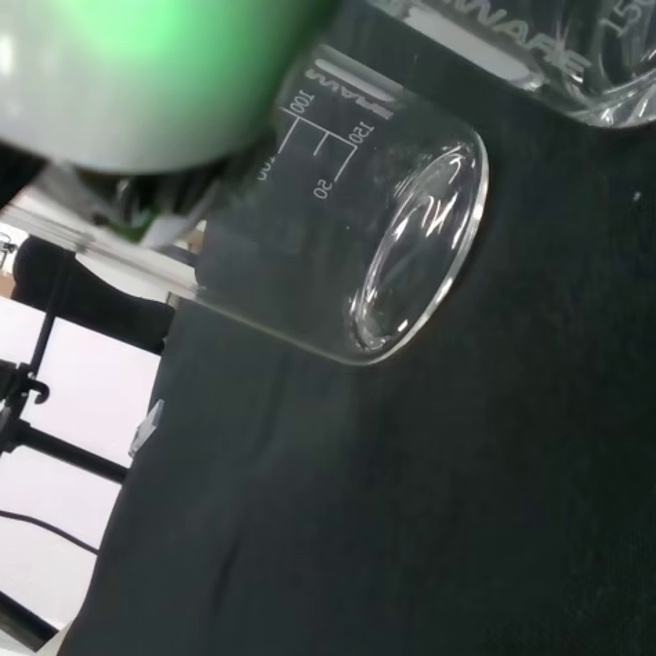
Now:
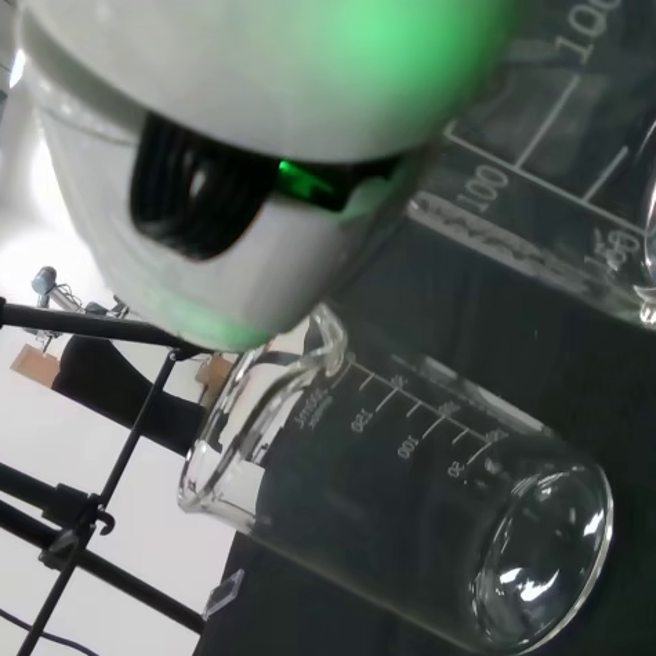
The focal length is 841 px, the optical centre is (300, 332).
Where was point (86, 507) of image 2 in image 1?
[15, 377]
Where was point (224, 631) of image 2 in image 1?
[146, 460]
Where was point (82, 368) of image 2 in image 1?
[37, 276]
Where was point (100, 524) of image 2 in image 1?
[33, 393]
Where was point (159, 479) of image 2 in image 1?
[128, 377]
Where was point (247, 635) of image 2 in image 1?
[163, 455]
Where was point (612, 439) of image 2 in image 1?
[490, 108]
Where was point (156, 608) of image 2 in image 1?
[114, 480]
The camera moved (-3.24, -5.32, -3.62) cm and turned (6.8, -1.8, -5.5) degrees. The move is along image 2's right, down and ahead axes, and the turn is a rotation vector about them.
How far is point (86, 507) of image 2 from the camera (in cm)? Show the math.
Match in image 1: (15, 377)
Lens distortion: small
Without the rotation = (15, 377) rotated by (-6.8, 1.8, 5.5) degrees = (33, 451)
Shift in y = 451 − 507 = -56 px
Pixels from centre = 451 − 332 = 119 px
Depth = (focal length × move down − pixels from centre × move ahead) ÷ shift = (841 × (-5.32) − 119 × (-3.62)) ÷ (-56) = (-4474.12 − (-430.78)) ÷ (-56) = -4043.34 ÷ (-56) = 72.2 cm
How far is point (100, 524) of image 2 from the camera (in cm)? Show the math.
Match in image 1: (33, 393)
Lens distortion: small
Without the rotation = (33, 393) rotated by (-6.8, 1.8, 5.5) degrees = (49, 469)
Shift in y = 469 − 524 = -55 px
Pixels from centre = 469 − 332 = 137 px
Depth = (focal length × move down − pixels from centre × move ahead) ÷ shift = (841 × (-5.32) − 137 × (-3.62)) ÷ (-55) = (-4474.12 − (-495.94)) ÷ (-55) = -3978.18 ÷ (-55) = 72.3 cm
